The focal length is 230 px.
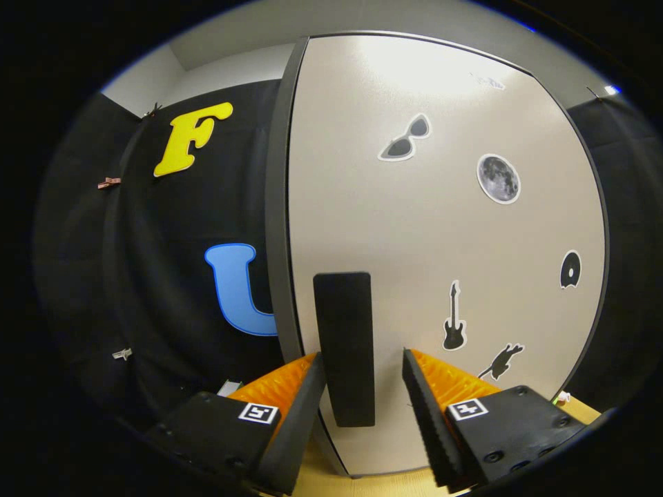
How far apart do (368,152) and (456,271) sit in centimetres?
11.4

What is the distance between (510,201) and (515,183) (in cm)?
2.1

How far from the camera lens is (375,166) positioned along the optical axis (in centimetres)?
14.4

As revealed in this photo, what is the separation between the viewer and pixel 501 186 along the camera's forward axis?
135 mm

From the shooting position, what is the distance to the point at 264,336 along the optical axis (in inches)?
23.49

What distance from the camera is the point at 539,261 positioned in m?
0.13

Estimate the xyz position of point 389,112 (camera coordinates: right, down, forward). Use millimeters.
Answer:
(40, -122, 142)

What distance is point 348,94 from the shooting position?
145mm

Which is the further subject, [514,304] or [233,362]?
[233,362]

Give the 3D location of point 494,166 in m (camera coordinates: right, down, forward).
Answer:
(0.127, -0.079, 0.135)

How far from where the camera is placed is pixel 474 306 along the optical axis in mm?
138

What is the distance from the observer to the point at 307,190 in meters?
0.15

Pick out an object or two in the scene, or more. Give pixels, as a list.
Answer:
- black cloth booth wall (143, 277)
- pale grey painted room wall (226, 69)

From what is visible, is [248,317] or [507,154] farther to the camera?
[248,317]

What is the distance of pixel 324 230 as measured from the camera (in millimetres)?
149

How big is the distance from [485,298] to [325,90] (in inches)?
9.20

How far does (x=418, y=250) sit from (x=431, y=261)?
1.3 centimetres
